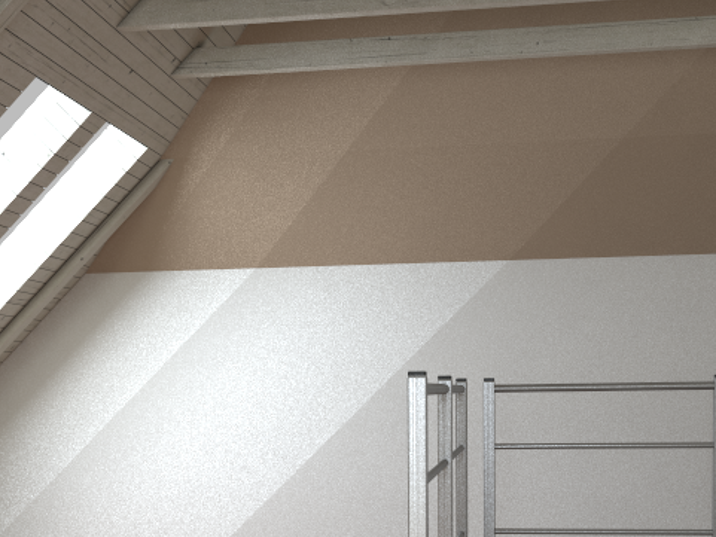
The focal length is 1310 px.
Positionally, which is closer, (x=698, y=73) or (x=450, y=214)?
(x=698, y=73)

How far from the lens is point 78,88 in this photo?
4.11 metres

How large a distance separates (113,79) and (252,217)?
43.1 inches

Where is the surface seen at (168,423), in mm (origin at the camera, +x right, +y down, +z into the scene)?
(-779, 631, 5345)

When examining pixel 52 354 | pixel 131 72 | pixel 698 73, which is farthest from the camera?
pixel 52 354

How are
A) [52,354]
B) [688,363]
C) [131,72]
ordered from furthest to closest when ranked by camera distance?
[52,354] → [688,363] → [131,72]

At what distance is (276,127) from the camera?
503cm

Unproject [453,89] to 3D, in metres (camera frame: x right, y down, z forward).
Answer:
(0.34, -0.63, 4.89)

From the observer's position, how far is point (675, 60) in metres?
4.76

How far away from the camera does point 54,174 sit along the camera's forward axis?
445 cm

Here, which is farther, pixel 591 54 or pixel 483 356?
pixel 483 356

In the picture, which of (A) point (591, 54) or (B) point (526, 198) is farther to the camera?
(B) point (526, 198)

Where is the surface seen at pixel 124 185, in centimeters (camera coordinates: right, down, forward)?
(-89, -31, 504)

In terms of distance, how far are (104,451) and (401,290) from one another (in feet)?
4.57

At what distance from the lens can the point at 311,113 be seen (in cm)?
499

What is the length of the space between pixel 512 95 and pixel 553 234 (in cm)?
58

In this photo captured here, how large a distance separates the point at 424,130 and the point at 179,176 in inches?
38.1

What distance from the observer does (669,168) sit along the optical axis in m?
4.97

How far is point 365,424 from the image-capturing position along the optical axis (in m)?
5.24

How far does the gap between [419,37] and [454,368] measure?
4.44ft

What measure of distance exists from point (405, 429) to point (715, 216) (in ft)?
4.63

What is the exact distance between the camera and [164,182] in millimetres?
5189

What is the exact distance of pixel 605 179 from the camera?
5.01 meters
